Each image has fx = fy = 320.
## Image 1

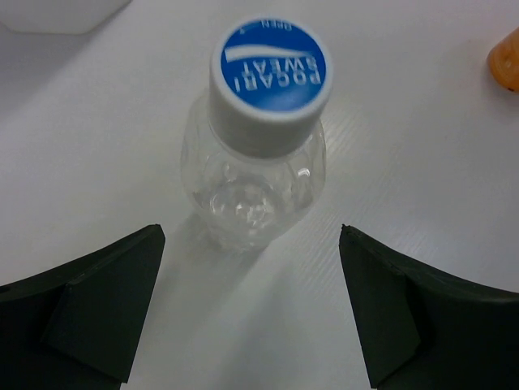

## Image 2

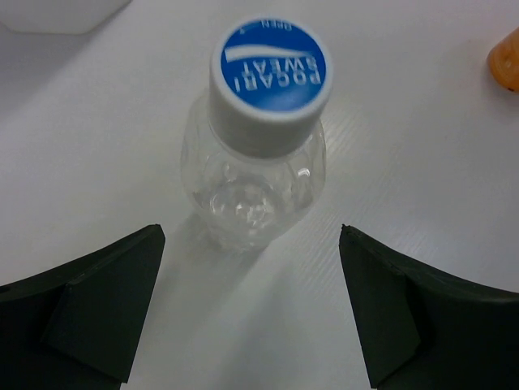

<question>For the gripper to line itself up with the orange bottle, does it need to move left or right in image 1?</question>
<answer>Right</answer>
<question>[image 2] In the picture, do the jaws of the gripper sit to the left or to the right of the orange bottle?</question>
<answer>Left</answer>
